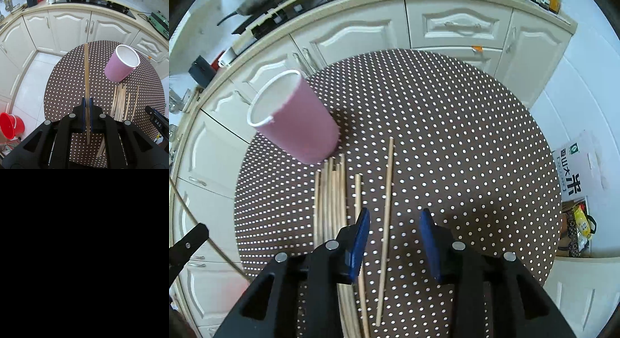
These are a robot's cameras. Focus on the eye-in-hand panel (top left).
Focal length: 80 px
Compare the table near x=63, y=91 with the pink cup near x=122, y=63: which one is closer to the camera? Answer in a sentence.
Depth-wise, of the table near x=63, y=91 and the pink cup near x=122, y=63, the nearer is the pink cup.
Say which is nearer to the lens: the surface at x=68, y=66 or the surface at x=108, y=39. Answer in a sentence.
Comparing how far the surface at x=68, y=66 and the surface at x=108, y=39 are from the camera, the nearer is the surface at x=68, y=66.
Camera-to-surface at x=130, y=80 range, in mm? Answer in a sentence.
The distance between the lens and the surface at x=130, y=80 is 276 mm.
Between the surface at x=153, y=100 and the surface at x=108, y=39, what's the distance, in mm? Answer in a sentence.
The actual distance between the surface at x=153, y=100 and the surface at x=108, y=39 is close to 605 mm.
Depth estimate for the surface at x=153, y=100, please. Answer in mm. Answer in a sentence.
Measured from the camera, the surface at x=153, y=100 is 253 mm away.
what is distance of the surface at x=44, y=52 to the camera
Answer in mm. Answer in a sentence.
From the lens, the surface at x=44, y=52 is about 1091 mm away.
